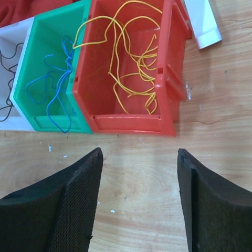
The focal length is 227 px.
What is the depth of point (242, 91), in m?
0.259
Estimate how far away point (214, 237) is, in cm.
6.7
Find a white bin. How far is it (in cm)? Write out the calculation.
Position in the image: (8, 125)
Endpoints: (3, 27), (4, 130)
Size in the image = √((4 − 3)² + (130 − 27)²) = 103 px
True size ≈ 18.5 cm
Distance from the camera = focal length × true size / size in the image = 227 × 18.5 / 103 = 40.8 cm
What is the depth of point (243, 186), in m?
0.235
